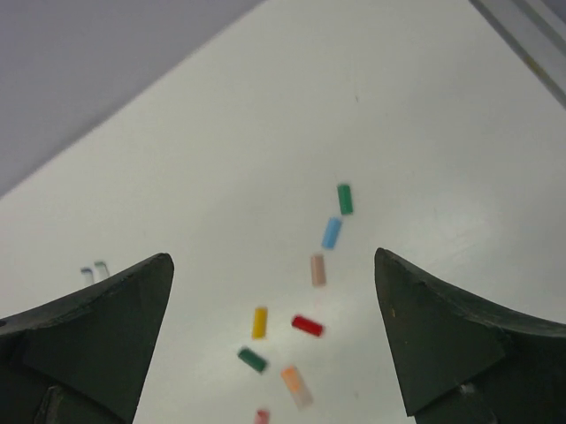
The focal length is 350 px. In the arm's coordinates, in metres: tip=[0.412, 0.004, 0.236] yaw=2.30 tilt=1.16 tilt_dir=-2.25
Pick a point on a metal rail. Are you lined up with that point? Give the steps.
Metal rail: pixel (531, 35)
Where the gripper would land if lowered vertically: (358, 285)
Error right in the picture ≈ 0.180 m
Error up in the picture ≈ 0.229 m
Picture right, in the arm's axes = (cos(yaw), sin(yaw)) = (cos(2.30), sin(2.30)) = (-0.666, 0.746)
Picture up, in the arm's axes = (-sin(yaw), cos(yaw)) = (-0.746, -0.666)
Move = error right × picture right + error up × picture up = 0.180 × (-0.666, 0.746) + 0.229 × (-0.746, -0.666) = (-0.291, -0.018) m
New position = tip + move = (0.412, 0.004) + (-0.291, -0.018) = (0.121, -0.014) m
Length of the move = √((-0.291)² + (-0.018)²) = 0.292 m
Lined up (within 0.02 m)? 0.292 ≥ 0.02, so no
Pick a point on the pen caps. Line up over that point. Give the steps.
Pen caps: pixel (307, 325)
Where the gripper would land if lowered vertically: (358, 285)
Error right in the picture ≈ -0.050 m
Error up in the picture ≈ -0.037 m
Picture right, in the arm's axes = (cos(yaw), sin(yaw)) = (cos(2.30), sin(2.30)) = (-0.666, 0.746)
Picture up, in the arm's axes = (-sin(yaw), cos(yaw)) = (-0.746, -0.666)
Move = error right × picture right + error up × picture up = -0.050 × (-0.666, 0.746) + (-0.037) × (-0.746, -0.666) = (0.061, -0.013) m
New position = tip + move = (0.412, 0.004) + (0.061, -0.013) = (0.473, -0.009) m
Length of the move = √(0.061² + (-0.013)²) = 0.062 m
Lined up before moving (within 0.02 m)? 0.062 ≥ 0.02, so no
